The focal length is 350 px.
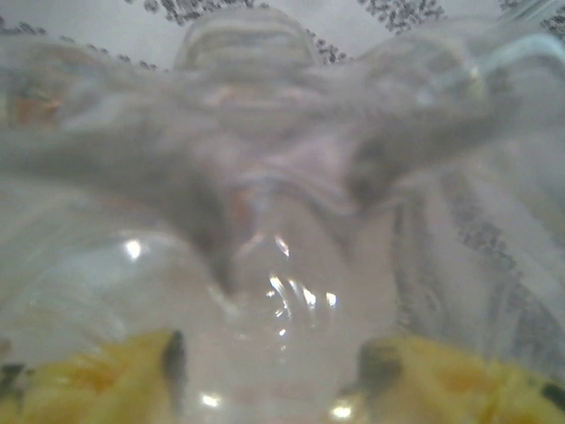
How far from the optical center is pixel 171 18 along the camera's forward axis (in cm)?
38.1

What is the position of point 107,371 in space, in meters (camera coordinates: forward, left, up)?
(0.072, 0.036, -0.033)

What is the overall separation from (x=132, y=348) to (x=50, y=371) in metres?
0.016

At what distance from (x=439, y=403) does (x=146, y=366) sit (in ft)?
0.181

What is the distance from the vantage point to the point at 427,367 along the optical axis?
7.1 centimetres

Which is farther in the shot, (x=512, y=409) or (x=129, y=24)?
(x=129, y=24)

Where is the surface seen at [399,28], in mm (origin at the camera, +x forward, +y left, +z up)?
(535, -191, 289)

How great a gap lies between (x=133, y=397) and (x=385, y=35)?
0.602 metres

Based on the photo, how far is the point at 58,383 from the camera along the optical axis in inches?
2.42

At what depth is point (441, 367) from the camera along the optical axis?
7.2 cm

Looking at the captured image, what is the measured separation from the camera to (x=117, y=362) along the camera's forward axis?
7.3 cm

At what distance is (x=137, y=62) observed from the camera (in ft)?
1.358

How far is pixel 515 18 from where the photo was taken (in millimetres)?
574

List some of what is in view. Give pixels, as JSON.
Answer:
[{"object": "blurred clear bottle wall", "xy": [274, 291]}]

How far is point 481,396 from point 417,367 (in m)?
0.012

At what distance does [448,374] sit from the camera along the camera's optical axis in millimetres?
72
